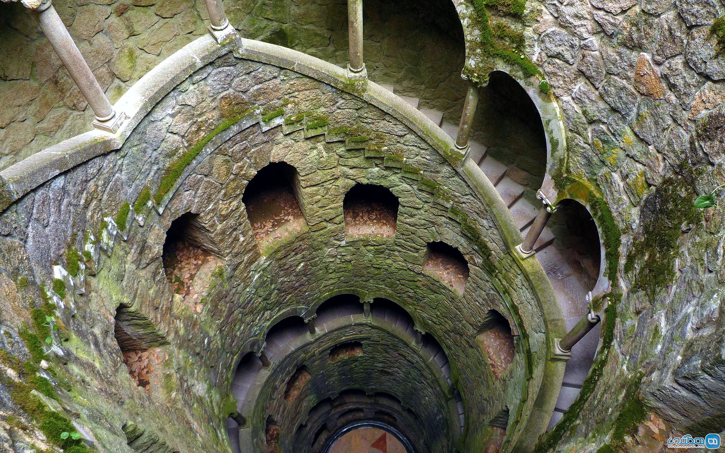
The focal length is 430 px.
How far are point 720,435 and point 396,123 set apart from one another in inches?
206

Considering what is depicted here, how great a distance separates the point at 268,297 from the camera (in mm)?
8430

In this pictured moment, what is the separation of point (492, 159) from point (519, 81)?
229 cm

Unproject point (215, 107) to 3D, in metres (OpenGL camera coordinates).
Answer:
(-1.96, 1.59, -5.73)

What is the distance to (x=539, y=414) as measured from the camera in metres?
5.83

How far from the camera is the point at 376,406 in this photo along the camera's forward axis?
13711 mm

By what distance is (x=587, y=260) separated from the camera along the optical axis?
7008 millimetres

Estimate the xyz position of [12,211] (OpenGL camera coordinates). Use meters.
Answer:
(-2.91, 0.12, -3.57)

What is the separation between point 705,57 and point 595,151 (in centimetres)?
161

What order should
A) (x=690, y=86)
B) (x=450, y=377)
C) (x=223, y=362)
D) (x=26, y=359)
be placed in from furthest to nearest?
(x=450, y=377)
(x=223, y=362)
(x=690, y=86)
(x=26, y=359)

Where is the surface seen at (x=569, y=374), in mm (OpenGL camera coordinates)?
(3072, -2202, -6383)

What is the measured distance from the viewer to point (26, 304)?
3531 mm

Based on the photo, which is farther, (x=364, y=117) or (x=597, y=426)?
(x=364, y=117)

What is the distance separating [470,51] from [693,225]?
3300mm

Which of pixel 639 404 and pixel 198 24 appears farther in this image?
pixel 198 24

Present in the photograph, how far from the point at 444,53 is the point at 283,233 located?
4249 millimetres

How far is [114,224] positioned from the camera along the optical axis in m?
4.91

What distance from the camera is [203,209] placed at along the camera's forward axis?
20.6ft

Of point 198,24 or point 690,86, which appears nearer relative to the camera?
point 690,86

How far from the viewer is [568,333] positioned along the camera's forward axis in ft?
18.9

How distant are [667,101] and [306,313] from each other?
24.9 ft

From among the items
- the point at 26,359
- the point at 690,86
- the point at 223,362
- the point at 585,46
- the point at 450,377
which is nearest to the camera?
the point at 26,359

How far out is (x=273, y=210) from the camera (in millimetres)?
8125
